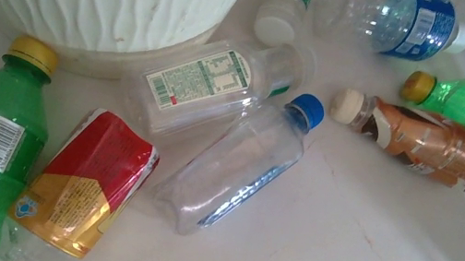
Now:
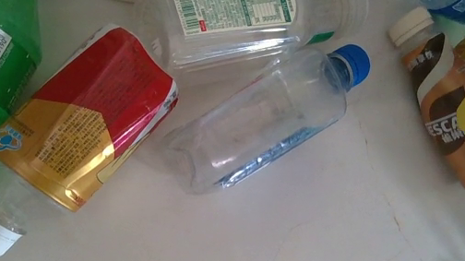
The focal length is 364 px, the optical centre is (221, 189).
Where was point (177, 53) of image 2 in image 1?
[155, 123]
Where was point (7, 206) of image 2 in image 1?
[28, 259]
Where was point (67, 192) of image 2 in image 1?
[74, 244]
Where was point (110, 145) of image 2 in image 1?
[105, 204]
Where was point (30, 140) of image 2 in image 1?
[43, 207]
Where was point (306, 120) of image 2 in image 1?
[270, 163]
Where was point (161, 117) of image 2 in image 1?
[146, 176]
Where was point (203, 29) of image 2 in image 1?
[174, 103]
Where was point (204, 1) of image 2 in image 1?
[173, 80]
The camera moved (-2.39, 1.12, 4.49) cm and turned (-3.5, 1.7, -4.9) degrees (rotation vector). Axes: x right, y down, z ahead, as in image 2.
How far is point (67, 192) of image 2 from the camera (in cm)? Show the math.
Same point in image 1: (74, 244)
Lens distortion: small
With the camera's turn undone = (74, 244) rotated by (3.5, -1.7, 4.9) degrees = (59, 209)
Parallax in y = 209 − 192 = 17 px
Pixels from centre = 209 − 189 = 20 px
Depth = (focal length × move down − pixels from centre × move ahead) / parallax = (364 × 1.12 − 20 × 4.49) / 17 = (407.68 − 89.8) / 17 = 317.88 / 17 = 18.7 cm
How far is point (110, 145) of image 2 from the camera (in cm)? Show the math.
Same point in image 1: (105, 204)
Lens distortion: small
With the camera's turn undone = (105, 204) rotated by (3.5, -1.7, 4.9) degrees = (93, 171)
Parallax in y = 171 − 145 = 26 px
Pixels from centre = 171 − 189 = -18 px
Depth = (focal length × move down − pixels from centre × move ahead) / parallax = (364 × 1.12 − (-18) × 4.49) / 26 = (407.68 − (-80.82)) / 26 = 488.5 / 26 = 18.8 cm
